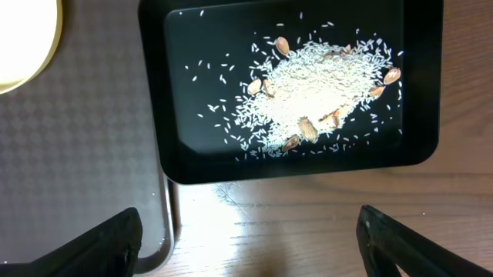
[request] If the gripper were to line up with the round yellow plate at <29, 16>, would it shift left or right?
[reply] left
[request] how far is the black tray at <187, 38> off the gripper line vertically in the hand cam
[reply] up by 57 millimetres
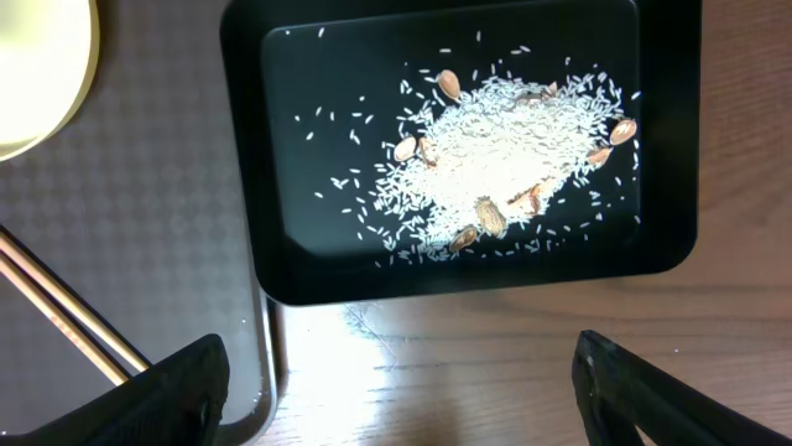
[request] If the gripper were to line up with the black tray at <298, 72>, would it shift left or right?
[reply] left
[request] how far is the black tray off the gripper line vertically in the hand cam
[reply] up by 50 millimetres
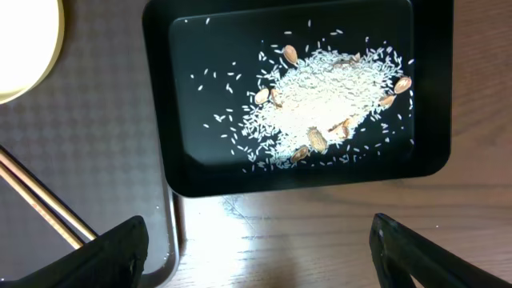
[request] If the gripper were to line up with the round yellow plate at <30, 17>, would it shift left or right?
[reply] left
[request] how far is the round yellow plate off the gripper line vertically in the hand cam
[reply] up by 78 millimetres
